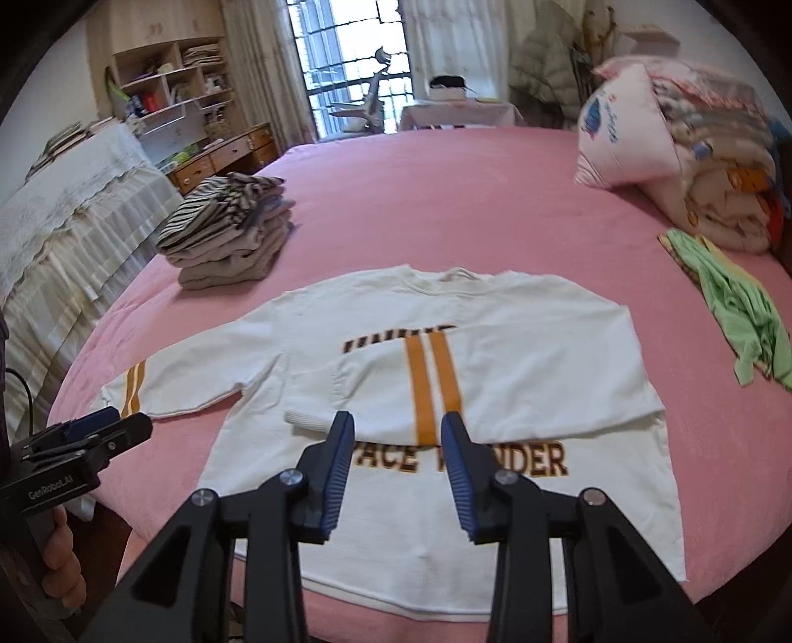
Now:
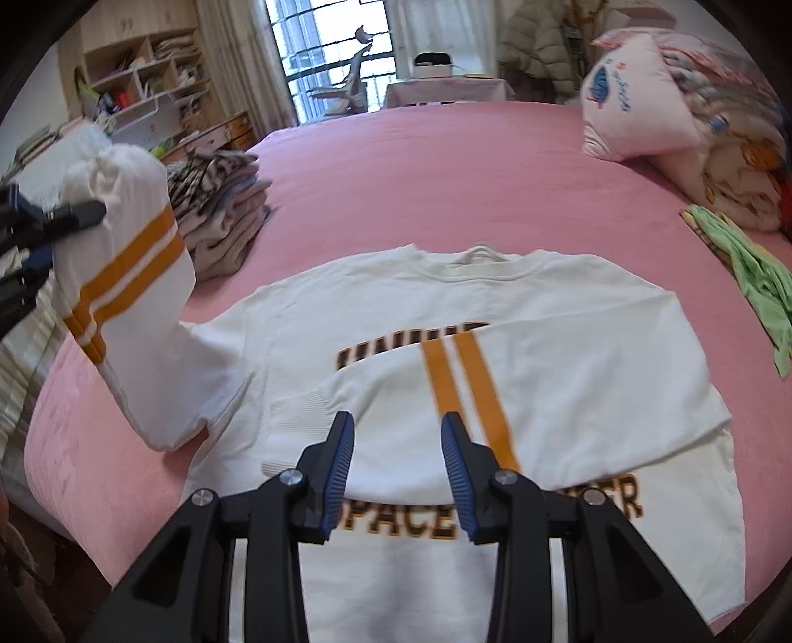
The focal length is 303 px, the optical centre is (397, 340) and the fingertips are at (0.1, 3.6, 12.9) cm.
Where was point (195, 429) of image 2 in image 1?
[230, 390]
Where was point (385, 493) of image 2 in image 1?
[369, 434]
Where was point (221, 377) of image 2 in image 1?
[252, 356]
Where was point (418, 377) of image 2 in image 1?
[401, 361]
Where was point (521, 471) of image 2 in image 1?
[466, 427]
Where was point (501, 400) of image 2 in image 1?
[458, 379]
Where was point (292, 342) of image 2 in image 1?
[310, 333]
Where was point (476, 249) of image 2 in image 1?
[456, 270]
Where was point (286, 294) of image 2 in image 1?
[306, 298]
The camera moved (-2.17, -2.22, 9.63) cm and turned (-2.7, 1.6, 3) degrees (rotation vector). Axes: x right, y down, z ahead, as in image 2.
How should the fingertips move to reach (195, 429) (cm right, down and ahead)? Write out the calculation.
In image 1: (230, 390)
Lens distortion: too large to triangulate
Depth by eye: about 21.8 cm
Right of the camera: about -18.1 cm
Down from the camera: about 7.9 cm
Offset = (right, down, depth) - fingertips = (-18.1, 7.9, 21.8) - (0.1, 3.6, 12.9) = (-18.2, 4.3, 8.9) cm
Is that point where the fingertips would close? no
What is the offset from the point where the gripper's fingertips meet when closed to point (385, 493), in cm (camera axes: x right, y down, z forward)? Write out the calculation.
In image 1: (369, 434)
Lens distortion: too large to triangulate
Depth by eye: about 18.0 cm
Right of the camera: about -0.8 cm
Down from the camera: about 10.0 cm
Offset = (right, down, depth) - fingertips = (-0.8, 10.0, 18.0) - (0.1, 3.6, 12.9) = (-0.9, 6.4, 5.1) cm
Is that point where the fingertips would close? no
